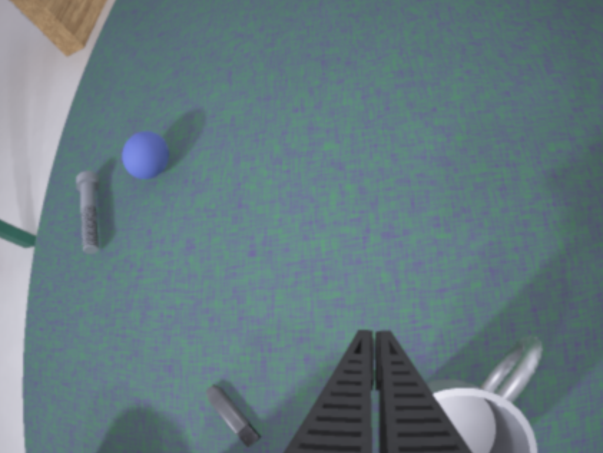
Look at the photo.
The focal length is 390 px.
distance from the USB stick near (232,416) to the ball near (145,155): 21.6 cm.
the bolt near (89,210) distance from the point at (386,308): 28.1 cm.
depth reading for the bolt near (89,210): 33.6 cm.
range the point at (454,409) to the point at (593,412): 9.7 cm.
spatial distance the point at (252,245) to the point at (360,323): 9.8 cm.
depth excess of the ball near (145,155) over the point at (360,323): 6.1 cm.
